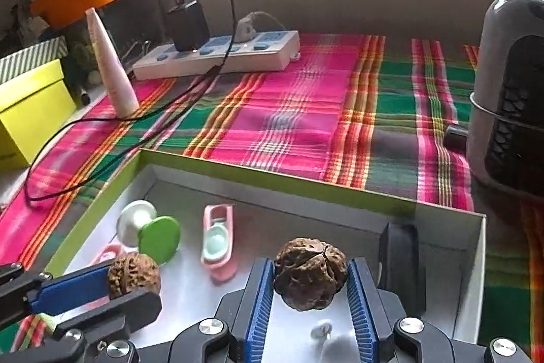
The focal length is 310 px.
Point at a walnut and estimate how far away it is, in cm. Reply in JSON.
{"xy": [310, 270], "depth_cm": 10.6}
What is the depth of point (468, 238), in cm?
15.4
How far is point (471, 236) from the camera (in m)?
0.151
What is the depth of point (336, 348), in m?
0.122
